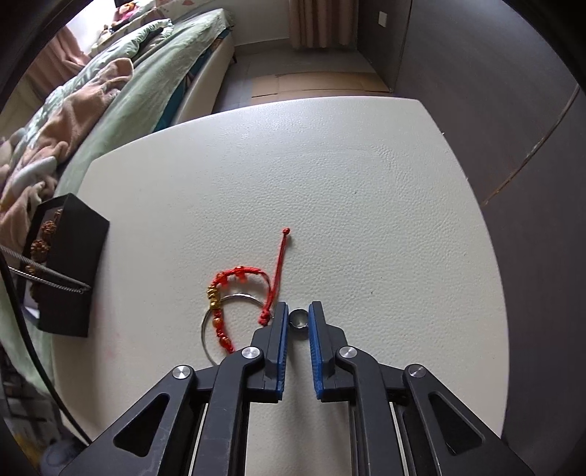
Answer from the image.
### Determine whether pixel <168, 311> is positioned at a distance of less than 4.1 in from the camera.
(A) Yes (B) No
B

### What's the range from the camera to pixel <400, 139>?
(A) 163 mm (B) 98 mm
A

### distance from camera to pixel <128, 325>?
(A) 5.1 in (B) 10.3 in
A

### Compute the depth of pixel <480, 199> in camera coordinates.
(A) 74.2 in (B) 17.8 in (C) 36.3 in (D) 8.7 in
B

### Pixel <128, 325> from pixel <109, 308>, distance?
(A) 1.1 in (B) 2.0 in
A

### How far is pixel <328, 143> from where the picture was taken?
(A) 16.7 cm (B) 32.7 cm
A

